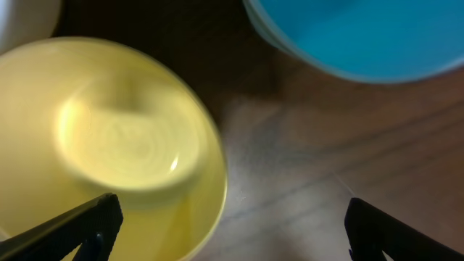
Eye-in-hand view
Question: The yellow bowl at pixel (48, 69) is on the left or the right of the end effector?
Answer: Left

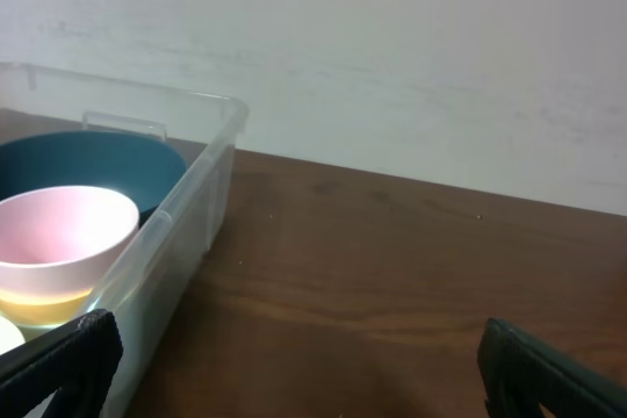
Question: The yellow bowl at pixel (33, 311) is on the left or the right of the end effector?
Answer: Left

